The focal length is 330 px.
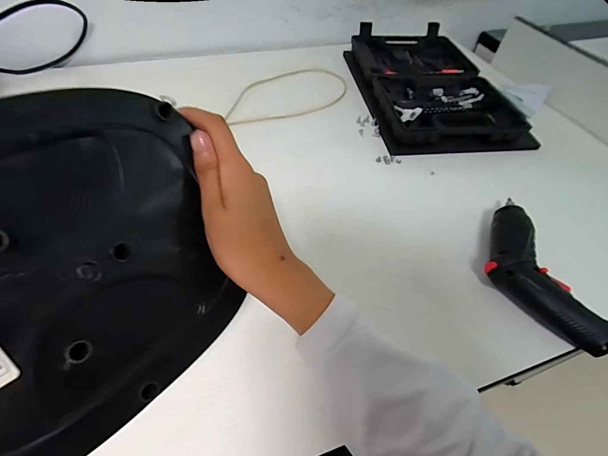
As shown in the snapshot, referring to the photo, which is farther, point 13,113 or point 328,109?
point 328,109

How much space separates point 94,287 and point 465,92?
2.086 ft

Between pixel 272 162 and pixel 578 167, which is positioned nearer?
pixel 272 162

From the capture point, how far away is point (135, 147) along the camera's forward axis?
204 millimetres

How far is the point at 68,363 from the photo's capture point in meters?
0.175

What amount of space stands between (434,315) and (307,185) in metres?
0.220

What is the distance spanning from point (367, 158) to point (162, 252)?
1.137 feet

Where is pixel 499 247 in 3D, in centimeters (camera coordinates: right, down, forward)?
(21.1, 2.1, 35.7)

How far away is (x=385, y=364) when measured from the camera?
0.215 metres

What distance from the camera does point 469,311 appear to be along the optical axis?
351mm

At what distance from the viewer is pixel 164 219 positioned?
0.217 m

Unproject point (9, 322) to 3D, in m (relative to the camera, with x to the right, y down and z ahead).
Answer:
(-0.144, 0.046, 0.161)

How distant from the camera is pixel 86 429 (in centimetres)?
18.2

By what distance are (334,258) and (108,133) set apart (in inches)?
10.09

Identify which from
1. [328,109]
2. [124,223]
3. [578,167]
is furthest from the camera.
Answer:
[578,167]

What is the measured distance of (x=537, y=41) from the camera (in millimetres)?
604

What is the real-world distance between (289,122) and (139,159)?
1.203 feet

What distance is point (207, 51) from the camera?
67.2 centimetres

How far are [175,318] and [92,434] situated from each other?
7.3 cm

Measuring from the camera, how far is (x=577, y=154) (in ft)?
2.198

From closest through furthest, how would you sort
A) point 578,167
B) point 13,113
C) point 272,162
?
point 13,113, point 272,162, point 578,167

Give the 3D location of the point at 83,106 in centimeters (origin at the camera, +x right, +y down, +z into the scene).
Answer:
(-12.2, -6.7, 18.2)

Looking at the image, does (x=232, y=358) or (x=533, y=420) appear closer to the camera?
(x=232, y=358)
